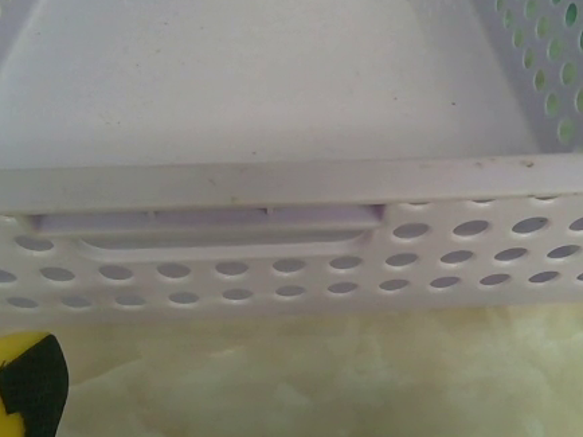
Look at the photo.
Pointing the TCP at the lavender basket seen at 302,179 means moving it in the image up.
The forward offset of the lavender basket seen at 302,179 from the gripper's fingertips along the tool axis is 20 mm.
